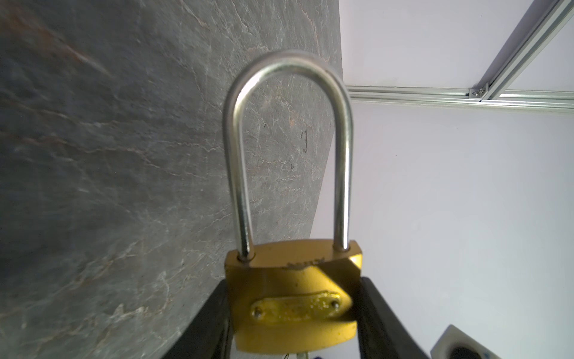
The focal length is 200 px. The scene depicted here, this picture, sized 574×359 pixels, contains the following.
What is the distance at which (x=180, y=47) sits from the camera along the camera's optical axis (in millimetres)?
117

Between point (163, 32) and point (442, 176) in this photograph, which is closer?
point (163, 32)

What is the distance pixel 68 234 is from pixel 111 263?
2.5 cm

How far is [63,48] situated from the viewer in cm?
7.5

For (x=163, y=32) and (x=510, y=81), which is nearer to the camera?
(x=163, y=32)

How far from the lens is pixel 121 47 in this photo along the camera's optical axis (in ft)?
0.30

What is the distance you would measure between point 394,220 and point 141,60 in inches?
23.63

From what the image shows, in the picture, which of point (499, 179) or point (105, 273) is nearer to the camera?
point (105, 273)

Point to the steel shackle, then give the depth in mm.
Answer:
[343,150], 71 mm

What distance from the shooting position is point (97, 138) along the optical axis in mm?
89

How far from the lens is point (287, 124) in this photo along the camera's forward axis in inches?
10.92

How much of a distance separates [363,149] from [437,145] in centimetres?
19.9

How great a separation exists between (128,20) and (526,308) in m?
0.76

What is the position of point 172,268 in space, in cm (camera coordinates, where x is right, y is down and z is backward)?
(-8.1, 5.9, -13.8)

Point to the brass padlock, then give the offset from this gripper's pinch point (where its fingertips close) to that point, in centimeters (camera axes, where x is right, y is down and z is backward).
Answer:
(292, 298), offset (0.1, -0.9, 2.1)

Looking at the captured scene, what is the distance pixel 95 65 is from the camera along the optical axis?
8.4 centimetres

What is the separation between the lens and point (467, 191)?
530 mm

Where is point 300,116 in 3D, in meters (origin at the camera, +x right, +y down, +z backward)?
(0.016, -0.089, -0.319)

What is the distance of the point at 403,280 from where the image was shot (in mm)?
512
